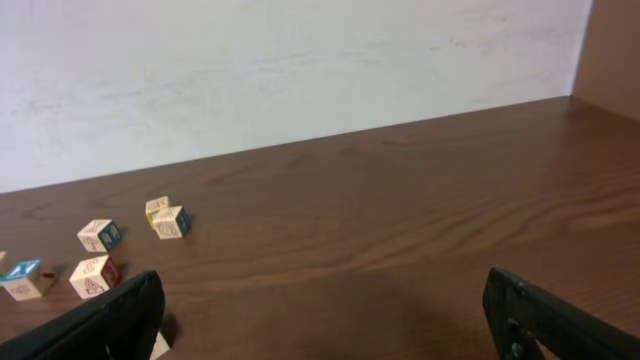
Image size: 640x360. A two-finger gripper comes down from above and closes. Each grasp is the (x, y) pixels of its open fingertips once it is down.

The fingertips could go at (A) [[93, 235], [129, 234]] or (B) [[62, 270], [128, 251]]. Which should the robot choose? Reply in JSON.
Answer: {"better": "A", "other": "misses"}

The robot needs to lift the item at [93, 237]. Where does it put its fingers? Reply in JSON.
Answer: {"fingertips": [[74, 249], [134, 233]]}

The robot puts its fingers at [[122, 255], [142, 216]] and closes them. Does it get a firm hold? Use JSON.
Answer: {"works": false, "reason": "misses"}

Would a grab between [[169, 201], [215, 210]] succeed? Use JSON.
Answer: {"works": false, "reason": "misses"}

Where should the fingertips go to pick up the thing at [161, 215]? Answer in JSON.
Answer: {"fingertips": [[144, 219], [190, 232]]}

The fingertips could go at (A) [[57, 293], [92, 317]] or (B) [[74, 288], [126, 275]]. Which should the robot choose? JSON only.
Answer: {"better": "B", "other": "slips"}

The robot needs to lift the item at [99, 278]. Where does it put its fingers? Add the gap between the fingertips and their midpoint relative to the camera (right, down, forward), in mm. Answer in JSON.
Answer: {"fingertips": [[87, 311], [127, 254]], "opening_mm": 79, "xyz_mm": [-225, 110, 347]}

